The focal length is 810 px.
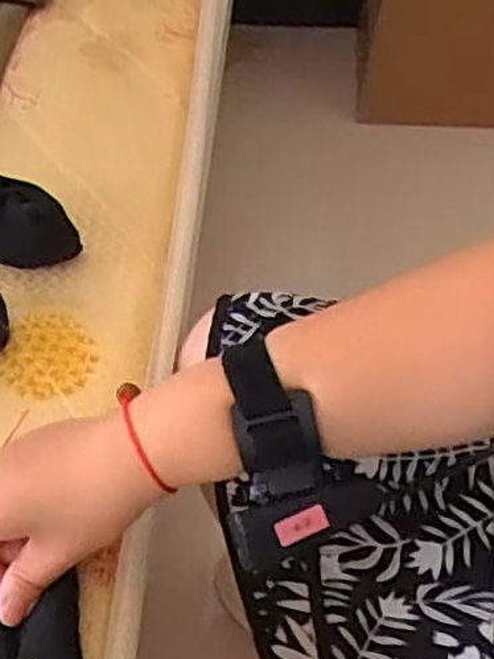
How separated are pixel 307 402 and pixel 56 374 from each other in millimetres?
189

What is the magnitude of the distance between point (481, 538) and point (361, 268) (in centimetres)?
86.1

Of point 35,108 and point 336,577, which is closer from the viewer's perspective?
point 336,577

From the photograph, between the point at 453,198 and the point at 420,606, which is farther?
the point at 453,198

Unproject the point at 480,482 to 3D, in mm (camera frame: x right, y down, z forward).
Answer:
(128, 85, 456)

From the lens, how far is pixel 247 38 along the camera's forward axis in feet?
4.069

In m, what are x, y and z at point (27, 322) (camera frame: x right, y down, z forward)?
(-0.137, -0.004, 0.500)

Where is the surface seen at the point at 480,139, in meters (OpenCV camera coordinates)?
(0.314, -0.255, 1.175)

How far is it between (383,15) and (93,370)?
805mm

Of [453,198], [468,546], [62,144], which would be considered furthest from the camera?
[453,198]

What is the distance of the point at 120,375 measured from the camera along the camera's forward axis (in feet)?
1.597

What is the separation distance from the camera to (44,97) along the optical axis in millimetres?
612

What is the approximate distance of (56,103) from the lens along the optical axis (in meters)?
0.611

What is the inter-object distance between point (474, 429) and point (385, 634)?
0.154 m

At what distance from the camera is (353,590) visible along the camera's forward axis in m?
0.457

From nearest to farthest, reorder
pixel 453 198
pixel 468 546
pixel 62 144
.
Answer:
1. pixel 468 546
2. pixel 62 144
3. pixel 453 198

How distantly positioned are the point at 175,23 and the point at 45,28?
0.102 m

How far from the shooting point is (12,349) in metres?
0.488

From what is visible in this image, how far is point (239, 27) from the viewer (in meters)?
1.238

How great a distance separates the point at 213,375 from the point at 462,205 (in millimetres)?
951

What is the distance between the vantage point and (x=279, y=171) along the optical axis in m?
1.211

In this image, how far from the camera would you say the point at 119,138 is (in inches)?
23.24

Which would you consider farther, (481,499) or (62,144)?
(62,144)
